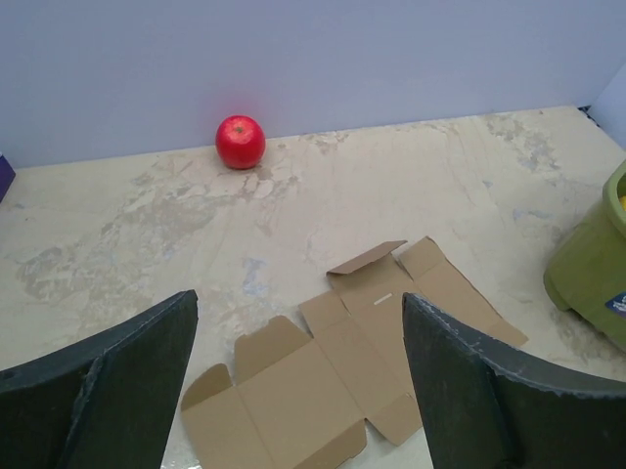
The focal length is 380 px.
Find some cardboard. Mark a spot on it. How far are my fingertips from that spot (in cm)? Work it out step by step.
Where the fingertips would meet: at (298, 300), depth ≈ 14.8 cm
Cardboard: at (300, 403), depth ≈ 40.6 cm
Forward = object depth - fingertip depth = 40.6 - 14.8 = 25.8 cm
Right of the fingertips ≈ -1.2 cm
Down from the fingertips ≈ 15.2 cm
Distance = sqrt(forward^2 + right^2 + down^2) = sqrt(25.8^2 + (-1.2)^2 + 15.2^2) = 30.0 cm
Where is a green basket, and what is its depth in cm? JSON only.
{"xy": [585, 273], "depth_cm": 44.9}
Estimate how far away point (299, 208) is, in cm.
56.8
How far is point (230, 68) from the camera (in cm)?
54.4
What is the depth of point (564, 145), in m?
0.729
